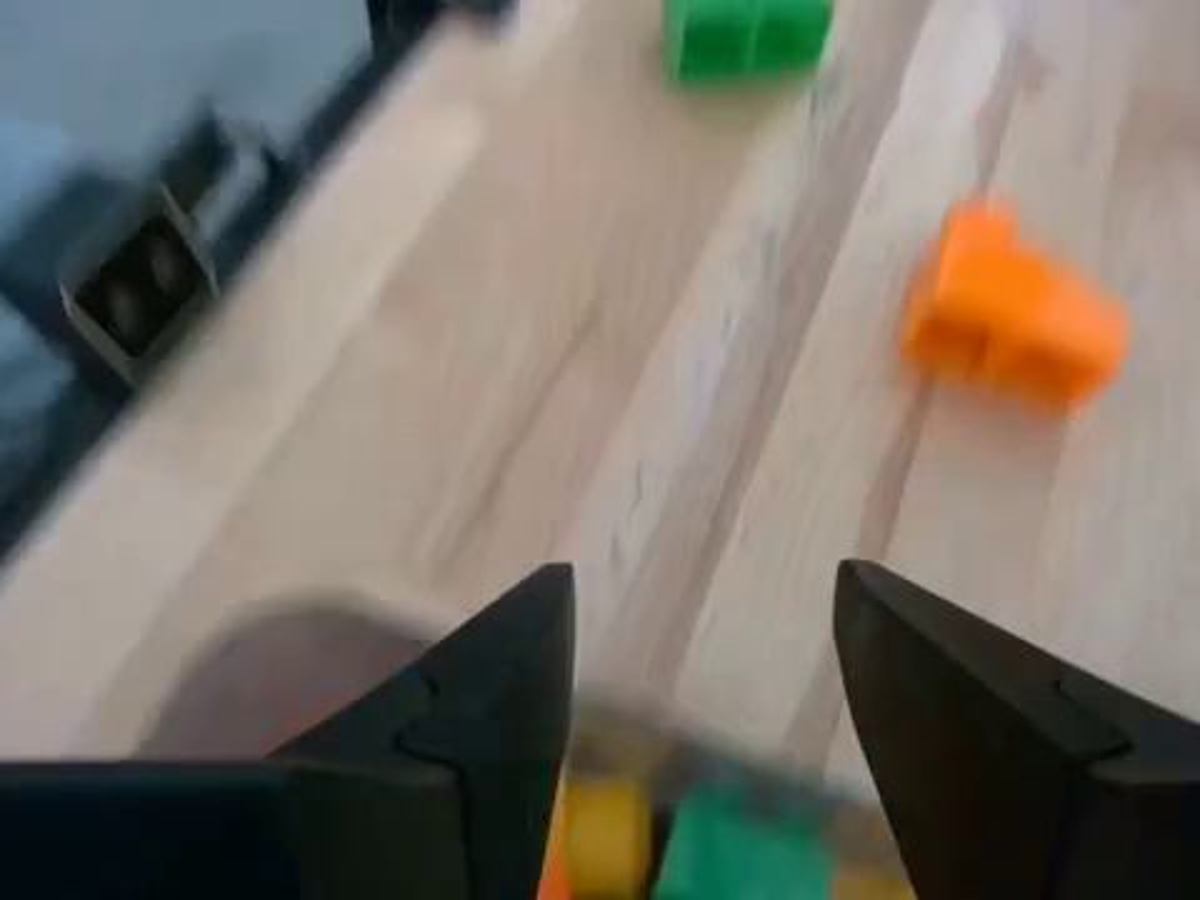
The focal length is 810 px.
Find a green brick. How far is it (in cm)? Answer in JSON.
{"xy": [733, 38], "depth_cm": 31.8}
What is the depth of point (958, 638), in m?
0.079
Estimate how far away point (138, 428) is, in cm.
24.7
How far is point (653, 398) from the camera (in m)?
0.269
